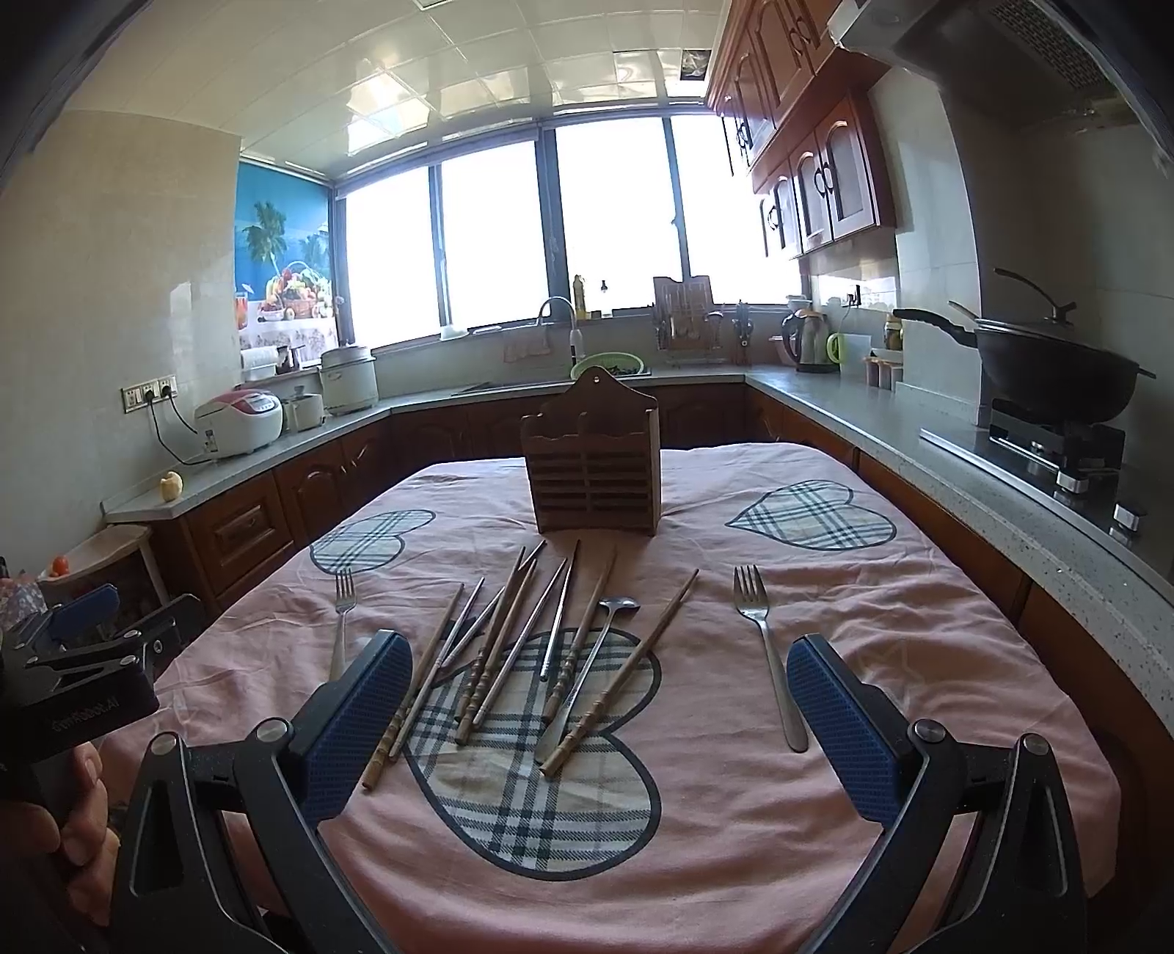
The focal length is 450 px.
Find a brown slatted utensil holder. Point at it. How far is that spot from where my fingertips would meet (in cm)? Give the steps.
Where the fingertips would meet: pixel (599, 627), depth ≈ 12.9 cm
Brown slatted utensil holder: pixel (593, 442), depth ≈ 45.7 cm
Ahead = object depth − fingertip depth = 45.7 − 12.9 = 32.8 cm
Right of the fingertips ≈ -0.3 cm
Down from the fingertips ≈ -9.8 cm
Total distance = √(ahead² + right² + down²) = √(32.8² + (-0.3)² + (-9.8)²) = 34.2 cm
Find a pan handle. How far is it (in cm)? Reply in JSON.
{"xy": [968, 339], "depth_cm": 51.3}
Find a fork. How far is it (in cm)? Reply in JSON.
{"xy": [752, 601], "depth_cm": 33.2}
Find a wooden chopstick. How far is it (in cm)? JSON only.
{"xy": [642, 650], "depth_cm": 29.4}
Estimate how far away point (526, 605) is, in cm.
36.7
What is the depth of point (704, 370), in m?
1.602
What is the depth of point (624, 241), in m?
1.902
